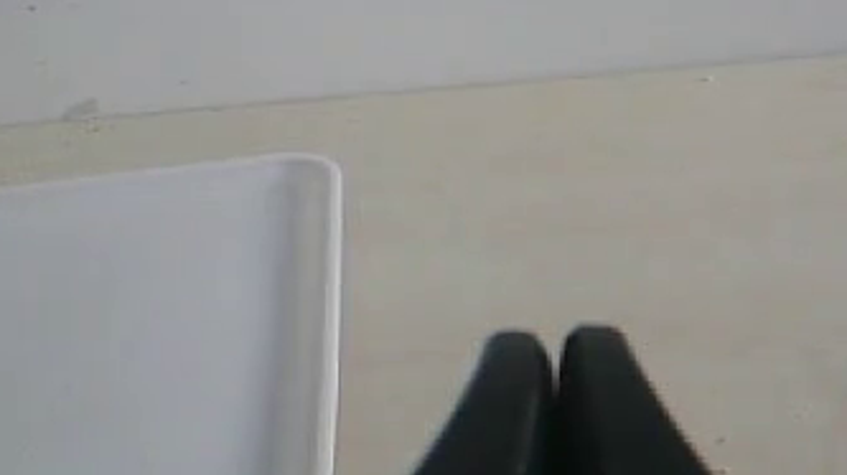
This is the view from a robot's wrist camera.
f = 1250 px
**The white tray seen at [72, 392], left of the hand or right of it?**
left

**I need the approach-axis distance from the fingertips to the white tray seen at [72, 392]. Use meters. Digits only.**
0.299

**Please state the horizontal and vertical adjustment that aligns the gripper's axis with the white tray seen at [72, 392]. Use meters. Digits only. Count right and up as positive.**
(-0.178, -0.198)

